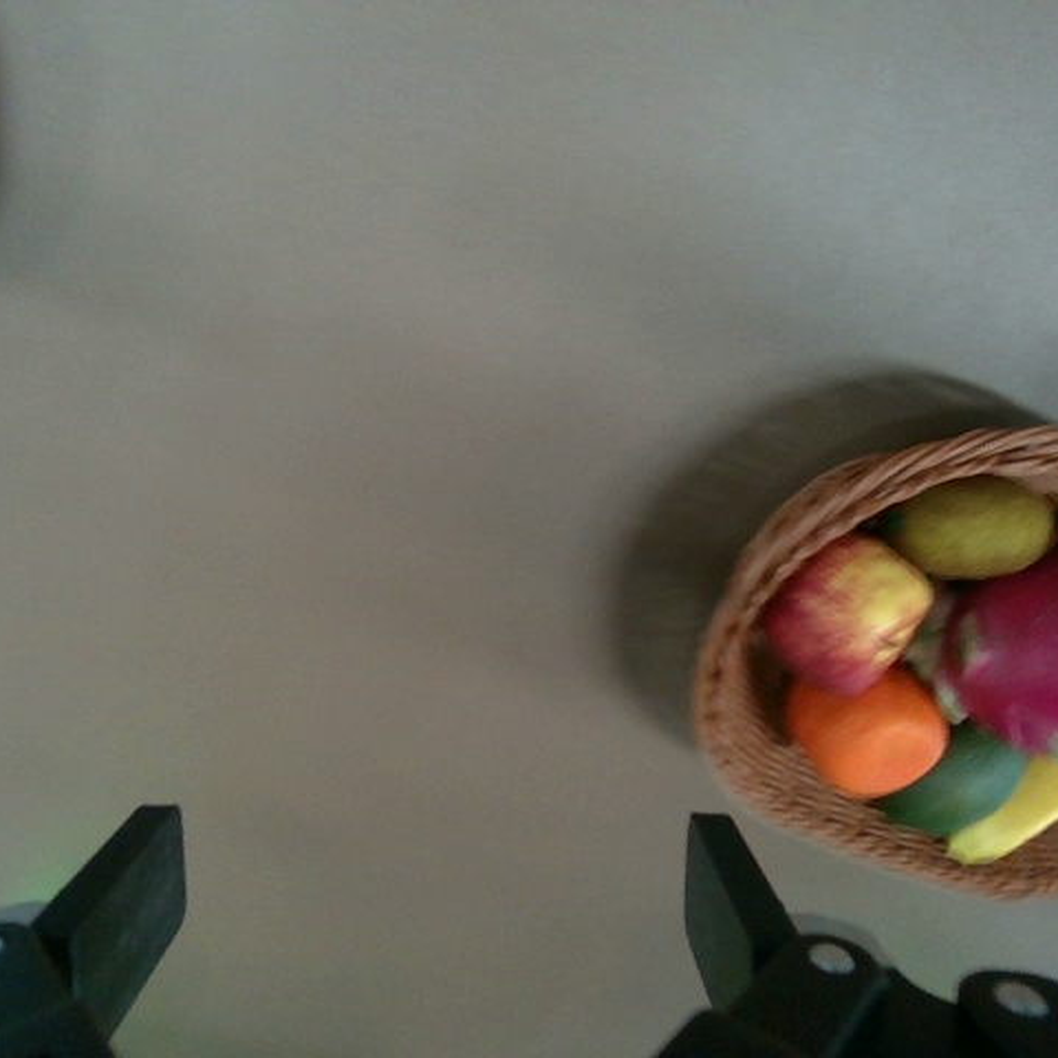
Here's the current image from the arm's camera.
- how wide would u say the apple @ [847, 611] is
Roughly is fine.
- roughly 7 cm
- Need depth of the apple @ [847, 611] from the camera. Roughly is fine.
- roughly 36 cm
